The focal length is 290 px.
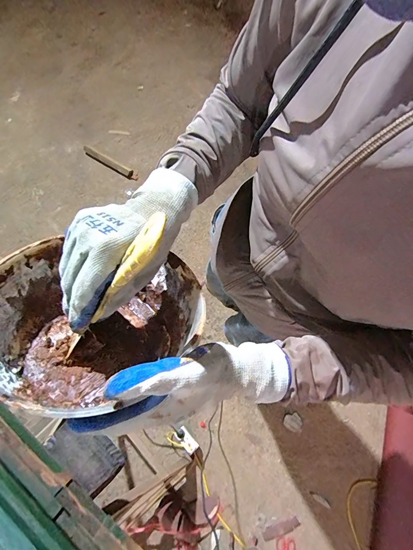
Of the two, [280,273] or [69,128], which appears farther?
[69,128]

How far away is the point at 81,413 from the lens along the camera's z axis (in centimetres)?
20.9

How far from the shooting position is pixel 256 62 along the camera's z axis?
28.3 centimetres

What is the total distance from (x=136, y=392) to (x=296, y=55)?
0.872 ft

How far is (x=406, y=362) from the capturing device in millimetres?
281

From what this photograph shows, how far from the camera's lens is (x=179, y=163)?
304 millimetres

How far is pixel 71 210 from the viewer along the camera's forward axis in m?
1.411

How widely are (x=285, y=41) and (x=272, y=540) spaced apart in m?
1.589

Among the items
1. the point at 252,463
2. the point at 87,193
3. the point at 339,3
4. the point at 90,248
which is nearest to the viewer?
the point at 339,3

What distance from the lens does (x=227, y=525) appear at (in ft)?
3.871

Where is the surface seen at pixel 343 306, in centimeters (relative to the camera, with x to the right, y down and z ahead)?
(12.4, 2.9, 26.6)

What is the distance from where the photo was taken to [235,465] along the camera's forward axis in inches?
49.51

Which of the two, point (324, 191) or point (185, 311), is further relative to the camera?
point (185, 311)

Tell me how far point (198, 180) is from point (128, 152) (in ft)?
4.334

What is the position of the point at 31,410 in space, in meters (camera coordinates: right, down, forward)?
(-0.122, 0.094, 0.205)

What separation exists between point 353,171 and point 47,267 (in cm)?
31.8

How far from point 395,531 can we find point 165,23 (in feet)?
8.685

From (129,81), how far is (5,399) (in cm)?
177.5

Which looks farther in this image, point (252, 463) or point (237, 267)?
point (252, 463)

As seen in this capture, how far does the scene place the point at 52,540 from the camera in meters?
0.411

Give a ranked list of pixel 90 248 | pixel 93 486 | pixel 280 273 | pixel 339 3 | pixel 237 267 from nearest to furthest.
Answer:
pixel 339 3 < pixel 90 248 < pixel 280 273 < pixel 237 267 < pixel 93 486

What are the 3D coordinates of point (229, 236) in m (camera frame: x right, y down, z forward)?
(0.033, -0.056, 0.429)

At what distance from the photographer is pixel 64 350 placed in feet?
1.001
